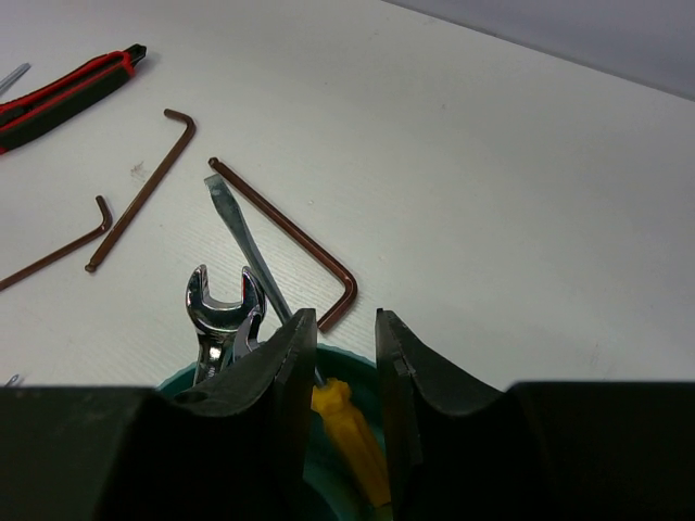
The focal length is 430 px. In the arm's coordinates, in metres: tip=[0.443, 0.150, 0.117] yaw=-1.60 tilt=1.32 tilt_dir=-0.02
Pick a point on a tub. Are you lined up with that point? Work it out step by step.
Tub: pixel (344, 359)
Going straight down, the gripper lands at: (357, 380)
Error right in the picture ≈ -0.002 m
Error up in the picture ≈ -0.008 m (as if seen from straight overhead; perspective puts the point's pixel above the landing spot)
Picture right, in the arm's axes = (cos(yaw), sin(yaw)) = (cos(-1.60), sin(-1.60)) = (-0.029, -1.000)
Picture up, in the arm's axes = (-sin(yaw), cos(yaw)) = (1.000, -0.029)
Move = error right * picture right + error up * picture up = -0.002 * (-0.029, -1.000) + (-0.008) * (1.000, -0.029) = (-0.008, 0.002) m
Target = tip + move = (0.443, 0.150) + (-0.008, 0.002) = (0.435, 0.152) m
Distance to move = sqrt((-0.008)^2 + 0.002^2) = 0.008 m
Lined up (within 0.02 m)? 0.008 < 0.02, so yes
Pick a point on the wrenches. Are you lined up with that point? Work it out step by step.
Wrenches: pixel (223, 315)
Going straight down, the gripper lands at: (357, 380)
Error right in the picture ≈ -0.042 m
Error up in the picture ≈ 0.002 m
Picture right, in the arm's axes = (cos(yaw), sin(yaw)) = (cos(-1.60), sin(-1.60)) = (-0.029, -1.000)
Picture up, in the arm's axes = (-sin(yaw), cos(yaw)) = (1.000, -0.029)
Move = error right * picture right + error up * picture up = -0.042 * (-0.029, -1.000) + 0.002 * (1.000, -0.029) = (0.003, 0.042) m
Target = tip + move = (0.443, 0.150) + (0.003, 0.042) = (0.446, 0.192) m
Distance to move = sqrt(0.003^2 + 0.042^2) = 0.042 m
Lined up (within 0.02 m)? 0.042 >= 0.02, so no
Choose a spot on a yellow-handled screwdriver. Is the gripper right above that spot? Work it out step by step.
Yellow-handled screwdriver: pixel (348, 435)
Going straight down, the gripper lands at: (357, 380)
Error right in the picture ≈ 0.000 m
Error up in the picture ≈ -0.036 m
Picture right, in the arm's axes = (cos(yaw), sin(yaw)) = (cos(-1.60), sin(-1.60)) = (-0.029, -1.000)
Picture up, in the arm's axes = (-sin(yaw), cos(yaw)) = (1.000, -0.029)
Move = error right * picture right + error up * picture up = 0.000 * (-0.029, -1.000) + (-0.036) * (1.000, -0.029) = (-0.036, 0.001) m
Target = tip + move = (0.443, 0.150) + (-0.036, 0.001) = (0.407, 0.151) m
Distance to move = sqrt((-0.036)^2 + 0.001^2) = 0.036 m
Lined up (within 0.02 m)? 0.036 >= 0.02, so no
